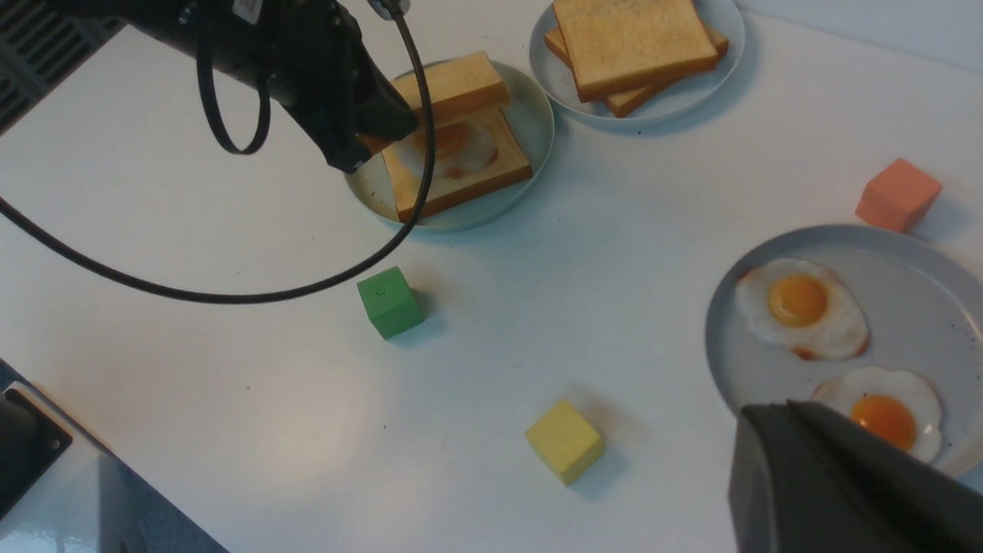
To reach the grey plate at x=916, y=293, which way would the yellow cube at x=564, y=438 need to slide across the image, right or left? right
relative to the green cube at x=394, y=309, is the orange block at x=902, y=190 left or right in the picture? right
Does the width of the yellow cube at x=564, y=438 fall short of 9 centimeters? Write 1 for yes and 0 for no. 1
Looking at the picture, is the green cube at x=394, y=309 down or up from the orange block at x=902, y=190? Just say which. down
Is the width of the orange block at x=902, y=190 larger than 6 centimeters? Write 1 for yes and 0 for no. 0
With the gripper fingers opening to 2 centimeters, is the green cube at x=394, y=309 too wide to fit between them? Write 1 for yes and 0 for no. 1
